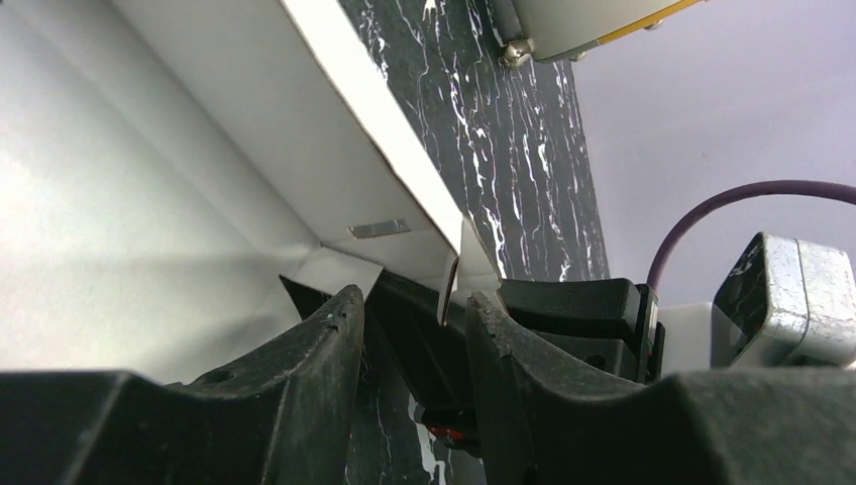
Input: How far left or right should I steer the arm to line up with the box at (201,152)?
Output: left 7.8 centimeters
Input: What's the forward offset of the box at (201,152) from the fingertips along the tool axis?
Output: 4.7 centimeters
